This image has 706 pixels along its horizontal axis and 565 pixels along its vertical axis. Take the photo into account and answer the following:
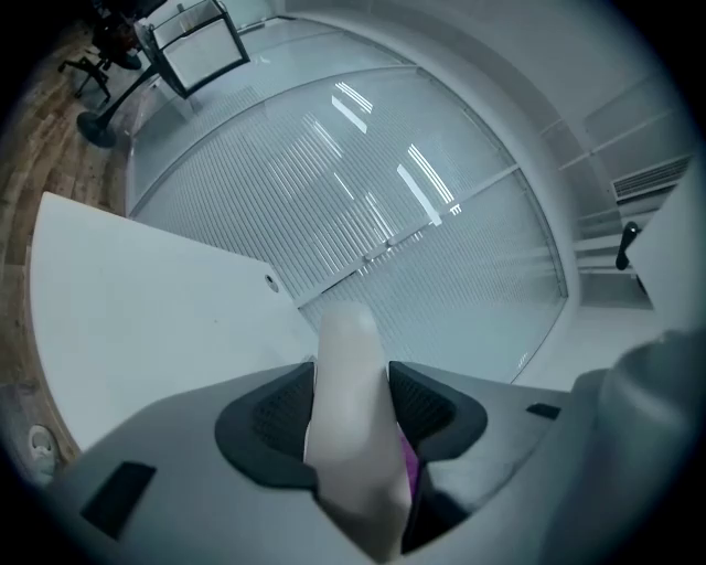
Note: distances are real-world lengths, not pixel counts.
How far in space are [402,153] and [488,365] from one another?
114.7cm

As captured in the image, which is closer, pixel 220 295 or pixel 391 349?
pixel 220 295

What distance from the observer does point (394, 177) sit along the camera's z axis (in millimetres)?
653

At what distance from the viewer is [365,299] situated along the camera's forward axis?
648mm

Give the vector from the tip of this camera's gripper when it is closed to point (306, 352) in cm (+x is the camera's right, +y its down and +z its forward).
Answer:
(-13.2, 14.0, 31.2)

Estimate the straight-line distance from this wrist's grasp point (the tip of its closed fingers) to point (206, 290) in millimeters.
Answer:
262

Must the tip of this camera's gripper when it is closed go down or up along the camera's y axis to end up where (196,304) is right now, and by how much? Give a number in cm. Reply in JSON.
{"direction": "up", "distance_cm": 2.1}

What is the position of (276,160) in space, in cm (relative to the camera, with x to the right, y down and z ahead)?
(-34.6, -54.9, 62.8)

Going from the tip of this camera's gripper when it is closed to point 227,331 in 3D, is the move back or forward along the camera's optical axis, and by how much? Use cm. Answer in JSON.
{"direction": "forward", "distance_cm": 10.2}

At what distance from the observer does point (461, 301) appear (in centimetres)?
67.1

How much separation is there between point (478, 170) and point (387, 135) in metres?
0.526

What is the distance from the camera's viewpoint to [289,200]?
627 mm

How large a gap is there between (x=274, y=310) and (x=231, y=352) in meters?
0.220

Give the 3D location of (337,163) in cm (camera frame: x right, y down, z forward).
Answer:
(-6.7, -51.0, 64.1)

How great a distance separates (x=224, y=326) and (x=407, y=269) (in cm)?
62.0

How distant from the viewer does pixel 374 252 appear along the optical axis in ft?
2.045

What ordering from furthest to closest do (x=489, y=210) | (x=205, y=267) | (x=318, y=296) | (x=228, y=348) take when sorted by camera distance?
1. (x=489, y=210)
2. (x=318, y=296)
3. (x=205, y=267)
4. (x=228, y=348)

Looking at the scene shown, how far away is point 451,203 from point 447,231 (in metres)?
0.138

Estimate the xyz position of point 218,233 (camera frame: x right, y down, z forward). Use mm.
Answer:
(-584, -209, 607)

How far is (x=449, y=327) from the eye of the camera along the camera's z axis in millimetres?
667

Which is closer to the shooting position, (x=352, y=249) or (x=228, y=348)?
(x=228, y=348)

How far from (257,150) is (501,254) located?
132.3cm

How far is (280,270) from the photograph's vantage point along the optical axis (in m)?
0.617

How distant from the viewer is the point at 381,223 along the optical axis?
0.642 meters

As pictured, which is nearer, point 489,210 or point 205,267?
point 205,267

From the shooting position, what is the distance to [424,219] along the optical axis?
2.117ft

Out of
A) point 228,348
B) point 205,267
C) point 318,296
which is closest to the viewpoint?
point 228,348
